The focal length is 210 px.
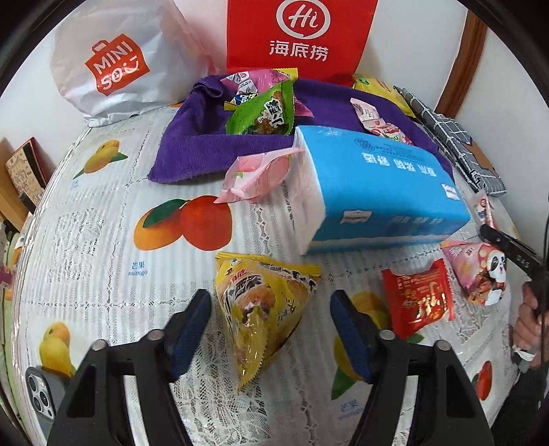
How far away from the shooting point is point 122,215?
0.498ft

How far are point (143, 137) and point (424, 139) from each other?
0.39 metres

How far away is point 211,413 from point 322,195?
13.9cm

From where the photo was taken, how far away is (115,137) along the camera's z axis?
213 mm

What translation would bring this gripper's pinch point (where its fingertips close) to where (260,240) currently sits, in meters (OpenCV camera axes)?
(-0.007, -0.033, 0.023)

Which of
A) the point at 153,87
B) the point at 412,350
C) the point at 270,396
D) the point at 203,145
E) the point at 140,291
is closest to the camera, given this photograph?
the point at 412,350

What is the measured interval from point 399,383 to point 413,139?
33.1 cm

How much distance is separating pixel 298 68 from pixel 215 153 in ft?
0.82

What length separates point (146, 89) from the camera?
21.4 centimetres

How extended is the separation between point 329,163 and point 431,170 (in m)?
0.10

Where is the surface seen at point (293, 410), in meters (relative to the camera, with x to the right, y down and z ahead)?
(0.013, 0.099, 0.091)

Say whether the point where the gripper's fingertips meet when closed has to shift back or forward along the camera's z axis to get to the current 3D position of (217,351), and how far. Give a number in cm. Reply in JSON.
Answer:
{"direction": "back", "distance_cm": 2.0}

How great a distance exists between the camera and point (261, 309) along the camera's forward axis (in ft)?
0.26

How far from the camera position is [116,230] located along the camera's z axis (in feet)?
0.47

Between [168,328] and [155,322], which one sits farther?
[155,322]

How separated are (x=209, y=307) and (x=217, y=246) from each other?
5.0 centimetres

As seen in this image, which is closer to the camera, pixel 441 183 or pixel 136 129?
pixel 441 183

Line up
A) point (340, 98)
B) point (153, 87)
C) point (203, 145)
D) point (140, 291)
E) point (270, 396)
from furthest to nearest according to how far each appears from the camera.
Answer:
1. point (340, 98)
2. point (153, 87)
3. point (203, 145)
4. point (140, 291)
5. point (270, 396)

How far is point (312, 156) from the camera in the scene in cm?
12.1

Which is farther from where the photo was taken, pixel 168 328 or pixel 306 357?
pixel 306 357

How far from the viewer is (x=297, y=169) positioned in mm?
149

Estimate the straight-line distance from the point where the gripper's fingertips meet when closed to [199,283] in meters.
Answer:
0.05

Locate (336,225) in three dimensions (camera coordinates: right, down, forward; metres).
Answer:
(0.037, -0.007, 0.113)

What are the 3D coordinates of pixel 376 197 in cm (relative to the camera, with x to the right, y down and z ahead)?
(6.1, -2.4, 11.0)

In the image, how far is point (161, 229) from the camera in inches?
5.87

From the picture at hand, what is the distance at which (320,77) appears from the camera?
0.901ft

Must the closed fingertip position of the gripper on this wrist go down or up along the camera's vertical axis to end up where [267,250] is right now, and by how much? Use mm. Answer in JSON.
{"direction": "up", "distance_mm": 26}
